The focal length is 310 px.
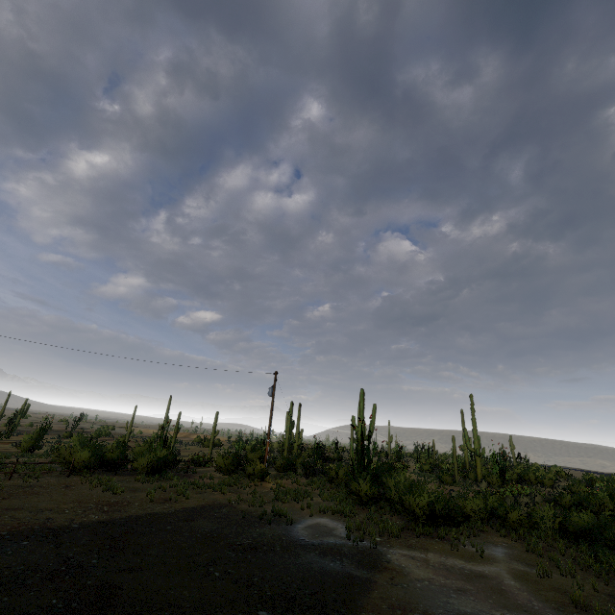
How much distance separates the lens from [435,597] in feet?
25.9

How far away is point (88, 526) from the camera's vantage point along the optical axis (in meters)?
10.2

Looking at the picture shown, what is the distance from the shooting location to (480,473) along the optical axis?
3403 centimetres

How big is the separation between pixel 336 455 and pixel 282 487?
3323cm

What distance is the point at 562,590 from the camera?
9.13m

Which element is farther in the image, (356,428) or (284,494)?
(356,428)

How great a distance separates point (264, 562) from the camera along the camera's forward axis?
883cm

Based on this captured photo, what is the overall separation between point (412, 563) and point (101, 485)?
49.8 feet

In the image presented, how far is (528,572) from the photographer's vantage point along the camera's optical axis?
10.4 metres

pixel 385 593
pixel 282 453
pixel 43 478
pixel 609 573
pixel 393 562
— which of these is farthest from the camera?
pixel 282 453

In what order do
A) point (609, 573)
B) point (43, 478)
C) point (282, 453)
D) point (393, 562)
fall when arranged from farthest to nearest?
point (282, 453), point (43, 478), point (609, 573), point (393, 562)

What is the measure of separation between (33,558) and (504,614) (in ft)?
37.3

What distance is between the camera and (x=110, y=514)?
11.8 m

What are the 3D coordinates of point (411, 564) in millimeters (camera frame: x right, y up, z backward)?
(3401, -8385, -10031)

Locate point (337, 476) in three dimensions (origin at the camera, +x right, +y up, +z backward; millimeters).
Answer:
(2382, -13274, -24203)

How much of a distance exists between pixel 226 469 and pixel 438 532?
14898mm

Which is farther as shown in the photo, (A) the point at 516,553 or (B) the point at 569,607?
(A) the point at 516,553

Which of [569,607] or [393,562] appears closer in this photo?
[569,607]

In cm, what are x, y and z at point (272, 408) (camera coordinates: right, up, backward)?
(-277, -800, -2427)

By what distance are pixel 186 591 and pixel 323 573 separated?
147 inches

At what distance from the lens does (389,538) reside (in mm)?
12586

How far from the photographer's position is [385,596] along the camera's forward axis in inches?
301

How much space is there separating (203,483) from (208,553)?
1052cm
